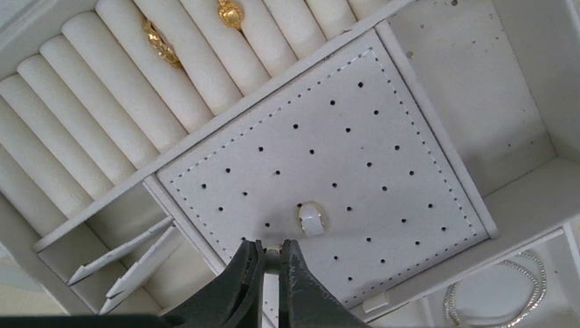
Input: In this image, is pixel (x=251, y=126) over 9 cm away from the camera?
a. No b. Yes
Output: b. Yes
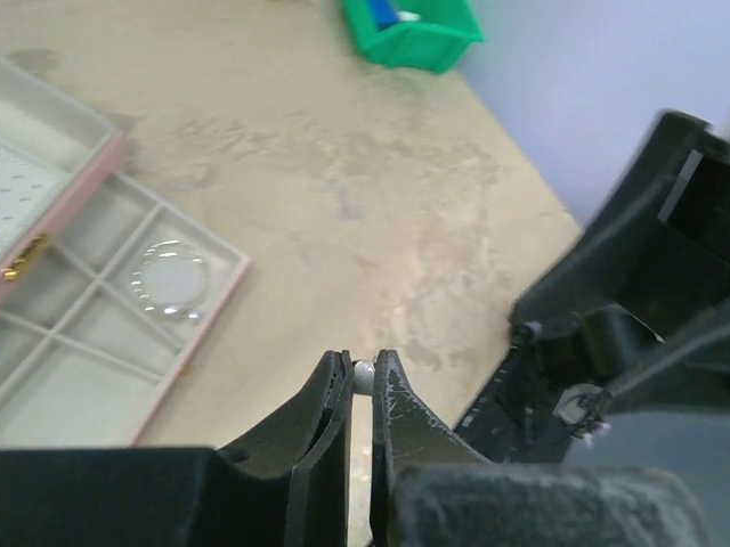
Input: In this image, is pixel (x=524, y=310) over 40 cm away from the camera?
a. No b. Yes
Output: a. No
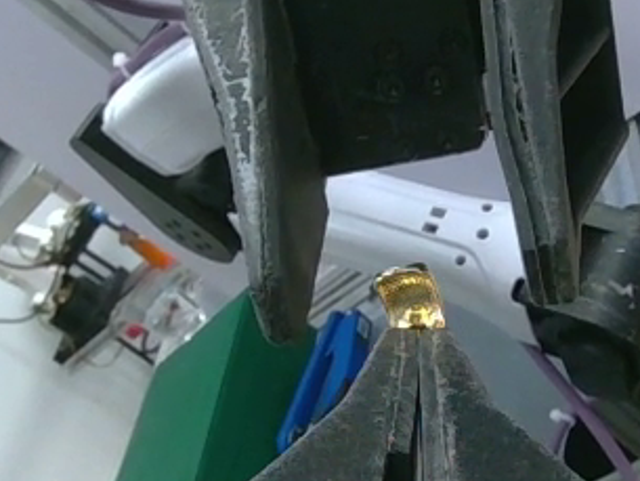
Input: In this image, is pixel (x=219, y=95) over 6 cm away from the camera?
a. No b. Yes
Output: b. Yes
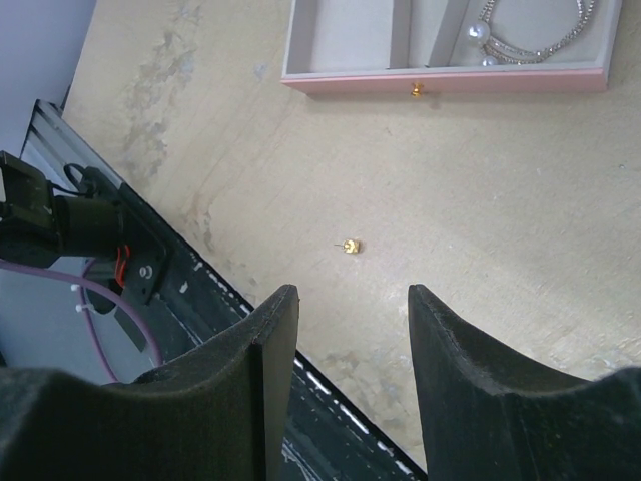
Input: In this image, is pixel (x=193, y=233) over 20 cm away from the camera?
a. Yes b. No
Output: a. Yes
